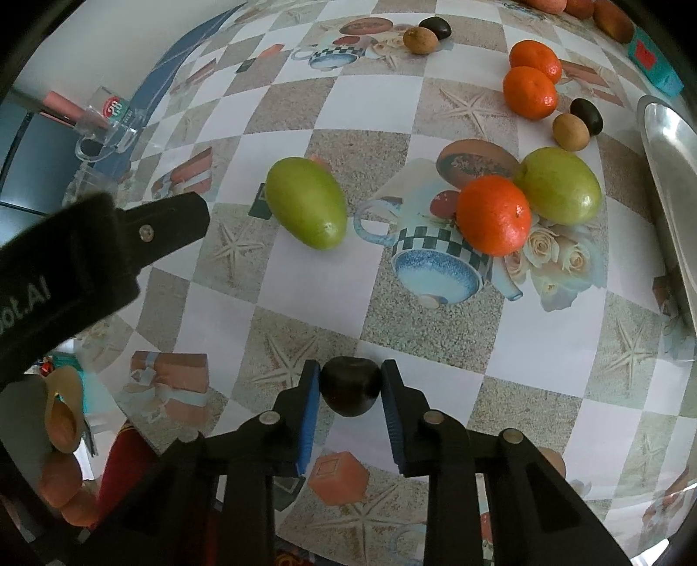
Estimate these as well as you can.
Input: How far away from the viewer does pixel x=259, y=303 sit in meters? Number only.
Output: 0.156
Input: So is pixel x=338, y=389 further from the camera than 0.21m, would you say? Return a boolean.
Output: false
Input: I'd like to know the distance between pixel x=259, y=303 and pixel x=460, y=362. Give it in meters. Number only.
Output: 0.118
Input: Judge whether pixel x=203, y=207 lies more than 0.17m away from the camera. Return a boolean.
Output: false
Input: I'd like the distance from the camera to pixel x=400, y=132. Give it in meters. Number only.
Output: 0.139
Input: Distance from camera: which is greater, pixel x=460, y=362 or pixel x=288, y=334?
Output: pixel x=288, y=334
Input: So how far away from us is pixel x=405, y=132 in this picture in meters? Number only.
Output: 0.138
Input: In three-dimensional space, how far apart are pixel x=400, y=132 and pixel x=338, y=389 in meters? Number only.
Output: 0.149
